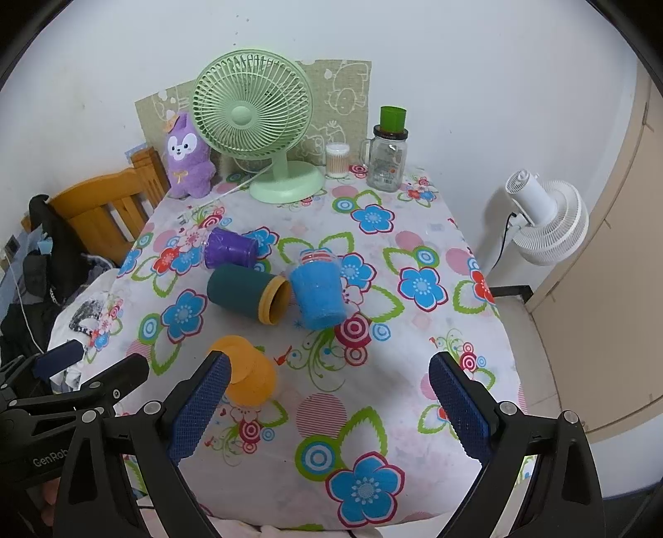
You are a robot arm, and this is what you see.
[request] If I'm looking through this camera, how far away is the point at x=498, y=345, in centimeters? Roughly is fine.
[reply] 31 cm.
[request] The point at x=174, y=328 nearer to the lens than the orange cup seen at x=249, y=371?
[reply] no
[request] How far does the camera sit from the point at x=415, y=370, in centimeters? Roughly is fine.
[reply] It's 30 cm away.
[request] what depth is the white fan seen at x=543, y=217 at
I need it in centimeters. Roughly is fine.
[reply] It's roughly 51 cm from the lens.
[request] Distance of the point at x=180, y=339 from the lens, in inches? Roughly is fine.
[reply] 13 in or so.
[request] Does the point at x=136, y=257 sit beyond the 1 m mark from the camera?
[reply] no
